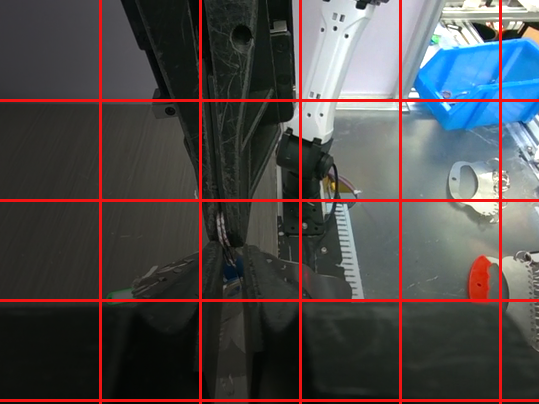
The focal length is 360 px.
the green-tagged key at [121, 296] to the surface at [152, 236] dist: 117 mm
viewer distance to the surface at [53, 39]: 748 mm
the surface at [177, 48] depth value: 134 mm
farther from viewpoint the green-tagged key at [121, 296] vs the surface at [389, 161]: The surface at [389, 161]
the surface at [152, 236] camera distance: 619 mm
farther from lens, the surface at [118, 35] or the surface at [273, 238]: The surface at [118, 35]
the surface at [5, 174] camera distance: 696 mm
